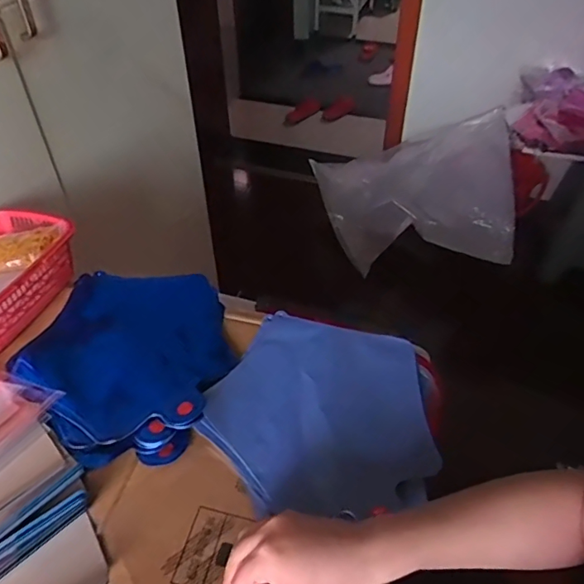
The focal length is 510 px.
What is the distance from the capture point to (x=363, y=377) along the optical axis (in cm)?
56.3

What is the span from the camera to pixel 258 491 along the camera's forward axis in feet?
1.563

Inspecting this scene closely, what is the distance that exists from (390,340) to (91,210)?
1.186 metres

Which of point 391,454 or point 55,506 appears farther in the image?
point 391,454

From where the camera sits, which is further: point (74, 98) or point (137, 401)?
point (74, 98)

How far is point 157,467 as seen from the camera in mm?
494

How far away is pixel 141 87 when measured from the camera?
1.302m

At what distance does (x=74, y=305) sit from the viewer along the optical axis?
0.643m

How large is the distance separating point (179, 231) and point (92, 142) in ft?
1.118

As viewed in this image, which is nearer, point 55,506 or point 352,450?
point 55,506

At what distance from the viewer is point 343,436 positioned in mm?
512

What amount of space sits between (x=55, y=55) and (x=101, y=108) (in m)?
0.155

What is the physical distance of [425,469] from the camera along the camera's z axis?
490mm

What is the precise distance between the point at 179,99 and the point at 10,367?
897 millimetres

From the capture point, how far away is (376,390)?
0.550 meters

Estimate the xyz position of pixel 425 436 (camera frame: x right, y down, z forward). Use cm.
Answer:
(13.4, 14.5, 51.0)

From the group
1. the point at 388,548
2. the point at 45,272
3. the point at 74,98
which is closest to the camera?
the point at 388,548

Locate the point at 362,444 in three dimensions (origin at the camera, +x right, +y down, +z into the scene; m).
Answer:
(0.070, 0.151, 0.504)

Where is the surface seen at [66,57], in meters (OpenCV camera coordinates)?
(-0.557, -0.580, 1.262)

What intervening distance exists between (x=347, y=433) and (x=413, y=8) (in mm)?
1492

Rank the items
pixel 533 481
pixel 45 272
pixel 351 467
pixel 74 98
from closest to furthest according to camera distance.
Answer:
pixel 533 481 → pixel 351 467 → pixel 45 272 → pixel 74 98

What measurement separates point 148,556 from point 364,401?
0.816 ft

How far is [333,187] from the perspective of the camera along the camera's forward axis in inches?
76.82
